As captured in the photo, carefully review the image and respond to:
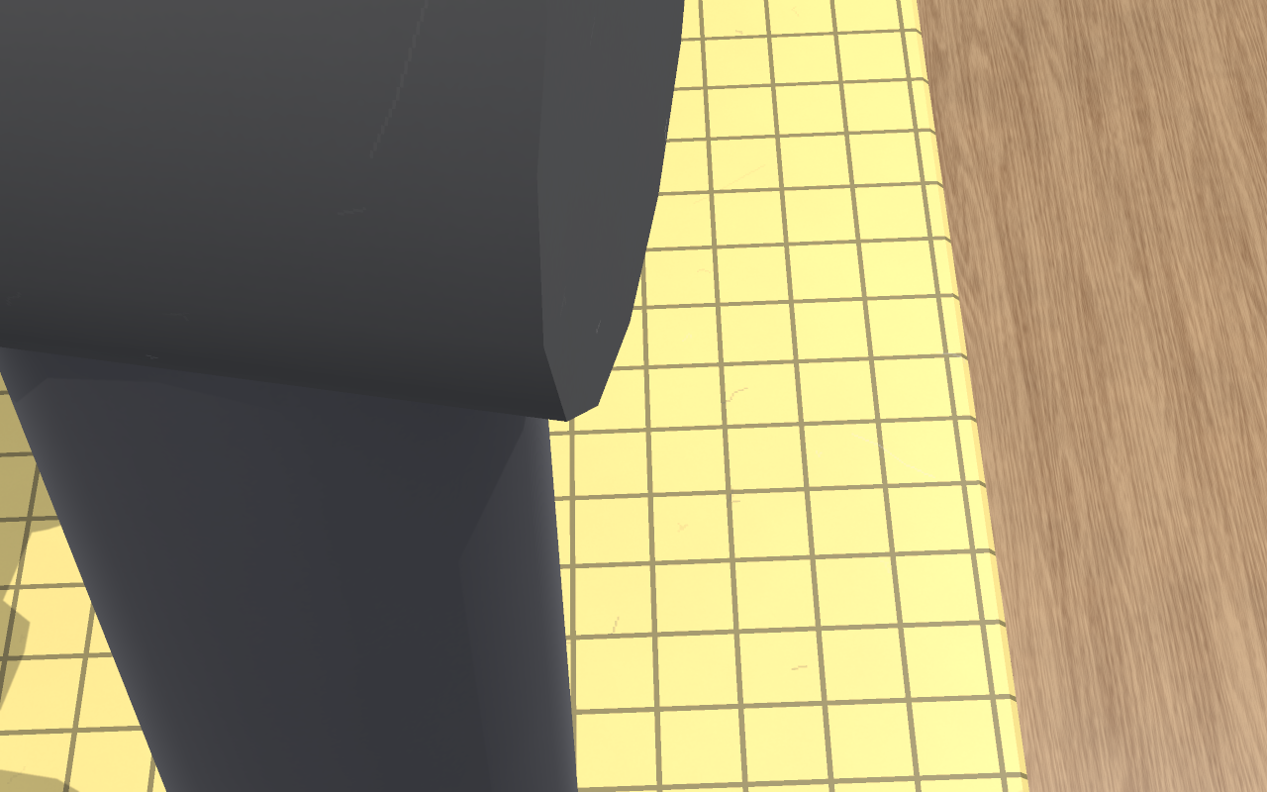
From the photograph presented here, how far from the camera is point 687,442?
1.938ft

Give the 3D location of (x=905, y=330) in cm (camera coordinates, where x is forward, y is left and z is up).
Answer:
(61.1, -8.3, 2.0)

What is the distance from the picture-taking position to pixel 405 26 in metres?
0.156

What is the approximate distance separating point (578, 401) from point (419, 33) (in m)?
0.048

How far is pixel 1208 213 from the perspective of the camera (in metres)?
1.702

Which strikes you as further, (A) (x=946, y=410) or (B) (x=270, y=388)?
(A) (x=946, y=410)

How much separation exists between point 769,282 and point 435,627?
38.9cm

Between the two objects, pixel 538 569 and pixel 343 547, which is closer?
pixel 343 547

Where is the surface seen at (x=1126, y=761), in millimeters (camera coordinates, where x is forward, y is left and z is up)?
(1424, -350, -260)

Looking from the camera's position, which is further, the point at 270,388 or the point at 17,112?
the point at 270,388

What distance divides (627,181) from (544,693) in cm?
10.0

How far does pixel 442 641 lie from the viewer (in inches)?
9.76

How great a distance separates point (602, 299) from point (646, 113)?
2.5 centimetres

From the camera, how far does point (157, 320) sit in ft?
0.592

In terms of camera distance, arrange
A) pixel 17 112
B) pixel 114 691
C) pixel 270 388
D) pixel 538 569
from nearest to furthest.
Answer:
1. pixel 17 112
2. pixel 270 388
3. pixel 538 569
4. pixel 114 691

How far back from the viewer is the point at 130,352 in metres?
0.190

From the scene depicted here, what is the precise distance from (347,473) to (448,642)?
0.040m

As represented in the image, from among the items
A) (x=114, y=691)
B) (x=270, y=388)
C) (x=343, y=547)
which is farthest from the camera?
(x=114, y=691)

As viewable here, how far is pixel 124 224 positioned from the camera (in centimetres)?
17.0

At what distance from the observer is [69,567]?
1.884ft

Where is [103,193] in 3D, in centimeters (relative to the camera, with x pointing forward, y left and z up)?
(16.8, 4.4, 1.7)

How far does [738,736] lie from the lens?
0.537 m
